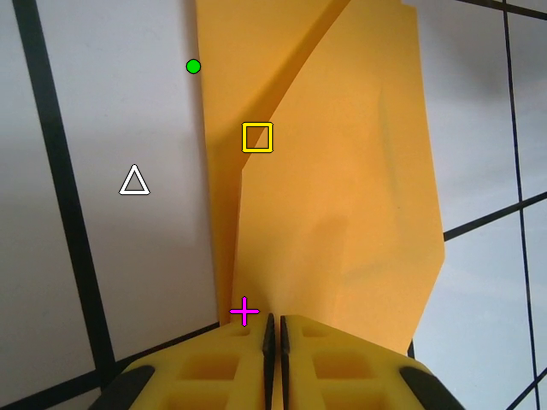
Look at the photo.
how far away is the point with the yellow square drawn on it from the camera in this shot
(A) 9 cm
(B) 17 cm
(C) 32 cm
(A) 9 cm
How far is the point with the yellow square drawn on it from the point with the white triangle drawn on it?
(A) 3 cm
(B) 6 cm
(A) 3 cm
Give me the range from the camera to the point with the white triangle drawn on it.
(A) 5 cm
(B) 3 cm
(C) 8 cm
(C) 8 cm
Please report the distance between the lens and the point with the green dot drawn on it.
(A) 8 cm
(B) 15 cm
(A) 8 cm
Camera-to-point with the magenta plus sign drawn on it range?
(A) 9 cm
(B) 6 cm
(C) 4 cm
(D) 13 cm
(A) 9 cm
